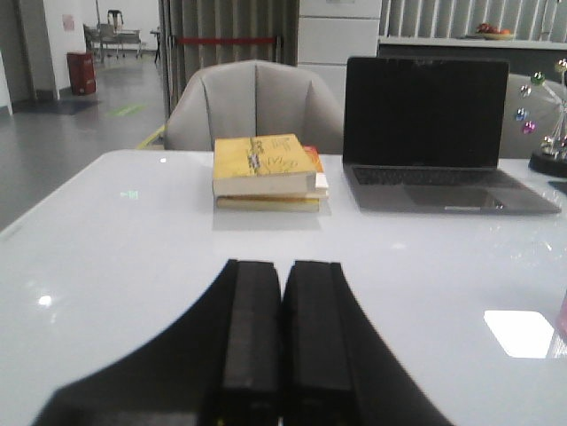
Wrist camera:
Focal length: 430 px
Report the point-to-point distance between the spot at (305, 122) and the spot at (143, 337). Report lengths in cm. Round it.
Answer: 88
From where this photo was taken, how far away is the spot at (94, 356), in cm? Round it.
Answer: 36
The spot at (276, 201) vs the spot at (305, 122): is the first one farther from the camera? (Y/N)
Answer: N
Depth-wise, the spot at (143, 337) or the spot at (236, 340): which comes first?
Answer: spot at (236, 340)
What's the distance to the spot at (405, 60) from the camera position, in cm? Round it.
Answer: 80
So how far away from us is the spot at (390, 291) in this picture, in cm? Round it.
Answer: 46
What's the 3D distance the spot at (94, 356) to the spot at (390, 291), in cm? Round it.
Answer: 29
